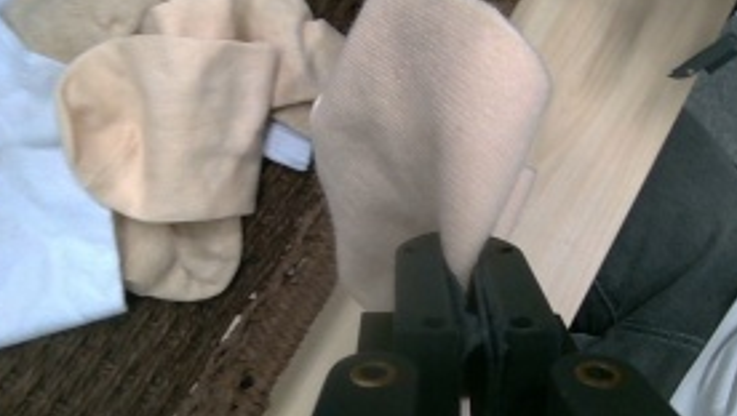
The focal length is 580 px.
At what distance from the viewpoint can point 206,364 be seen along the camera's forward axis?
28.4cm

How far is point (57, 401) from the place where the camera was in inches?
10.52

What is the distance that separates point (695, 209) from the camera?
0.456m

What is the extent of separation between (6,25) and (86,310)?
5.09 inches

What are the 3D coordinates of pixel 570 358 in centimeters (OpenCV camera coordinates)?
(2.7, 2.0, 7.4)

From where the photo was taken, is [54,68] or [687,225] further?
[687,225]

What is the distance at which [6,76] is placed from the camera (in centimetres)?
26.4

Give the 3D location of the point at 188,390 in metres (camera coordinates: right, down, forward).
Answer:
(-0.088, 0.089, 0.281)

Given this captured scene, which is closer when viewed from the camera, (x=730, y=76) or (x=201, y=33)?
(x=201, y=33)

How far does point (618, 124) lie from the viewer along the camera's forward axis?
368 millimetres

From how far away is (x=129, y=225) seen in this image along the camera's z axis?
27.6 cm

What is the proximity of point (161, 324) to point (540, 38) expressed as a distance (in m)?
0.276

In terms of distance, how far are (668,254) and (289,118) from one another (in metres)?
0.336

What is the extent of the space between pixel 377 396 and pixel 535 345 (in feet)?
0.079

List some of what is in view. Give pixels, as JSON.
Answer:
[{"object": "beige sock", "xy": [433, 137]}]

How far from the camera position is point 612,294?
476 mm

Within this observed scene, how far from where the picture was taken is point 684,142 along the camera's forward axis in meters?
0.469

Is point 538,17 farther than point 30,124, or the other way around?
point 538,17
